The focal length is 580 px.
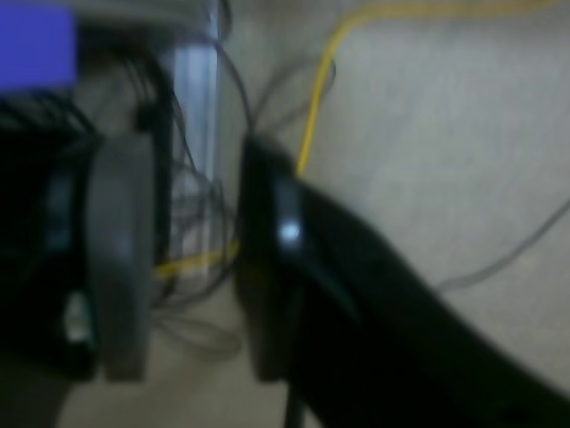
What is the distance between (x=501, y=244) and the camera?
862 mm

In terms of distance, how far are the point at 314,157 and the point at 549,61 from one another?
1.033 ft

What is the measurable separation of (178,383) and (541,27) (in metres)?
0.736

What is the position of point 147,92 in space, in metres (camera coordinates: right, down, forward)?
(-0.200, -0.175, 0.816)

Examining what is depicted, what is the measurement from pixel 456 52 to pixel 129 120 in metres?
0.455

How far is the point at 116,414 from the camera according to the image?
0.988 metres

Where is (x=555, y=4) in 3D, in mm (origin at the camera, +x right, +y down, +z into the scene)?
(326, -258, 773)

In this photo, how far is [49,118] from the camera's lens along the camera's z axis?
0.832 m

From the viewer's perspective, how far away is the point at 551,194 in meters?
0.839

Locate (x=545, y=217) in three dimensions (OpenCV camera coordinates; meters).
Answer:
(0.342, 0.004, 0.848)

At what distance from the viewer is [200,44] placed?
78.5cm

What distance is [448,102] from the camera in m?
0.815

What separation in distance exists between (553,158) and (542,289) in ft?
0.604

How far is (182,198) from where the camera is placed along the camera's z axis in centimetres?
84.8

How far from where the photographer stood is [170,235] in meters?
0.860

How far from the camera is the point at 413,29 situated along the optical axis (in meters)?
0.792

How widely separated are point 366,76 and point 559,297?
16.06 inches

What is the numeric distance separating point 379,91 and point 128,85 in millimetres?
352
